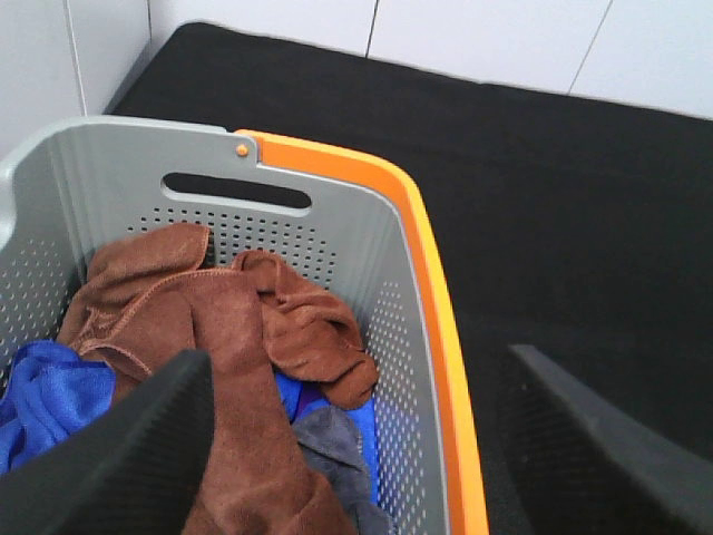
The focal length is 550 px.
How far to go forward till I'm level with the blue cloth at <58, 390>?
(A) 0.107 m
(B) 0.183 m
B
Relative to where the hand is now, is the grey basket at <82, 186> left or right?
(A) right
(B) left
B
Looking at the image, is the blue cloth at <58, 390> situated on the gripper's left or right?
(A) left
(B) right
A
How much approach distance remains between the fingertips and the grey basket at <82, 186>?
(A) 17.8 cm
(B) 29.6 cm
B
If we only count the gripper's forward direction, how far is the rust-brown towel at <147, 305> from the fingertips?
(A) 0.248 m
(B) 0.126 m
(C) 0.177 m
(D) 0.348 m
A
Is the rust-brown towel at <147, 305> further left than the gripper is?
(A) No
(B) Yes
B
